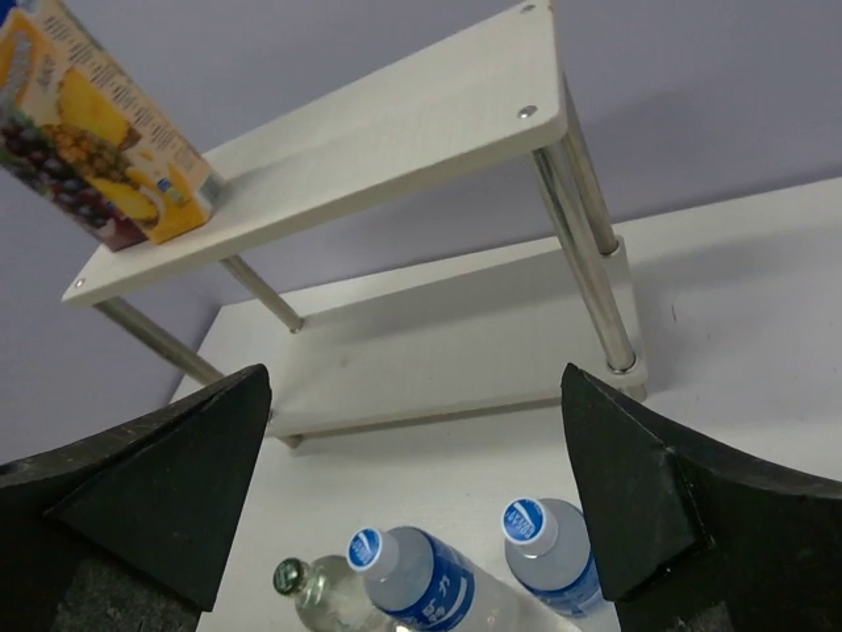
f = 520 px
- the pineapple carton at column 86, row 138 left or right of hand: left
- the bottle at column 419, row 579 distance (gripper tips): 27 centimeters
- fingertip advance needed to reach the pineapple carton at column 86, row 138: 26 centimeters
